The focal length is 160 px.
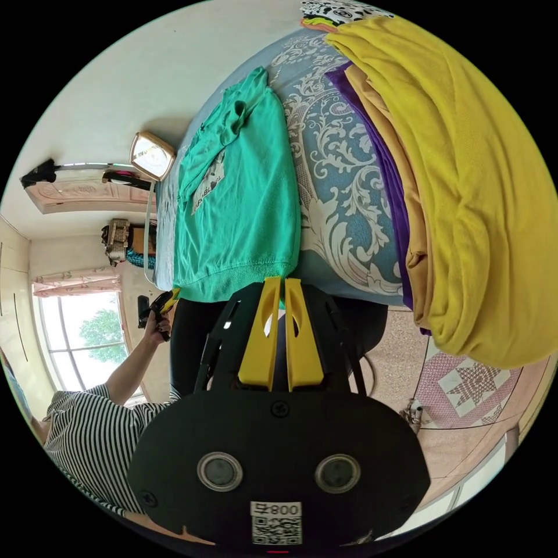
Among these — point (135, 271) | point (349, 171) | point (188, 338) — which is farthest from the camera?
point (135, 271)

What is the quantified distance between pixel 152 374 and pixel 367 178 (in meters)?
4.22

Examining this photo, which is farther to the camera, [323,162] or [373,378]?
[373,378]

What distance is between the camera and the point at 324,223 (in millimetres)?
187

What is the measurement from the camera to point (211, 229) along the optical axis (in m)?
0.38

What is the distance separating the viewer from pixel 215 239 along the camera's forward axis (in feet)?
1.19

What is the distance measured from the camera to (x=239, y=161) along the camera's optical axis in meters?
0.30

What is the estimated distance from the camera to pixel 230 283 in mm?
303

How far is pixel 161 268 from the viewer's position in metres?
0.95

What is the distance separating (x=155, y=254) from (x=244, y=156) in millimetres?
2853

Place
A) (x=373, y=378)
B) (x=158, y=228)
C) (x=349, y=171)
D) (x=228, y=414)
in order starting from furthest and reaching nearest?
(x=158, y=228), (x=373, y=378), (x=349, y=171), (x=228, y=414)

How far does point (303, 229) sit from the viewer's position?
0.21 metres

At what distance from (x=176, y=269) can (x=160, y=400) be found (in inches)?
154.91

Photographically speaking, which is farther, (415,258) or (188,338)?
(188,338)

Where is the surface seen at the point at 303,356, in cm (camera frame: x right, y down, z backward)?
(1.0, 3.2, -6.8)

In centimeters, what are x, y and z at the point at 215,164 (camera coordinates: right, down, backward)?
(-19.0, -34.7, -37.9)

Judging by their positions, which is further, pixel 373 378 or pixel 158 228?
pixel 158 228

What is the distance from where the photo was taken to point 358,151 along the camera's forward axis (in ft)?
0.48

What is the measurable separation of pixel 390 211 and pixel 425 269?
7.2 centimetres

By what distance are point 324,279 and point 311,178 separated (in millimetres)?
140

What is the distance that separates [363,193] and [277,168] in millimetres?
131

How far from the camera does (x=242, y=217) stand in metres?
0.29

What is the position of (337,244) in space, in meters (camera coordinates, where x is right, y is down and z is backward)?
(0.065, -0.045, -0.176)
